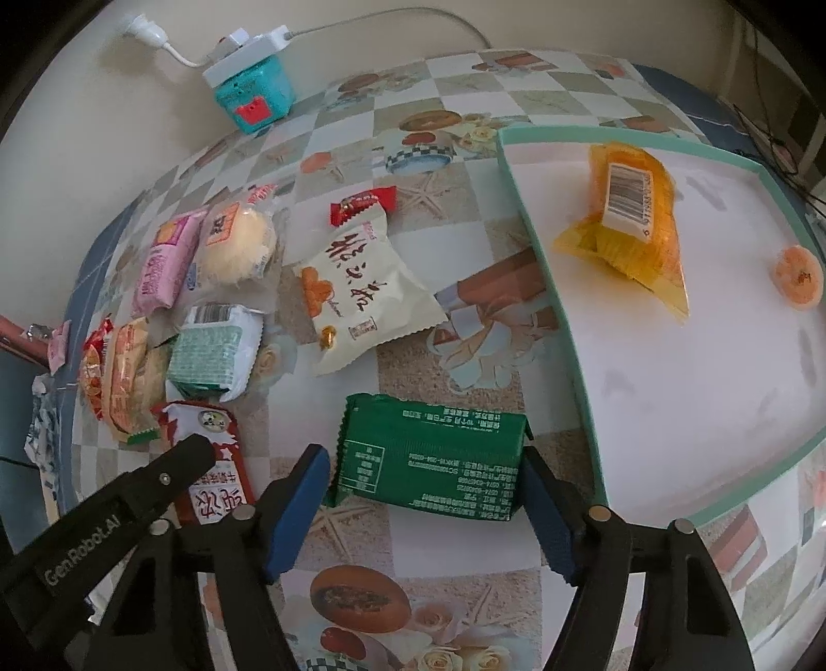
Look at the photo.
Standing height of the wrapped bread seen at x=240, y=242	4 cm
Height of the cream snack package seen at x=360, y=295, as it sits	2 cm
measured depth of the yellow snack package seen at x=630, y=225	11 cm
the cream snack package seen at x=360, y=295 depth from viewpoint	15 cm
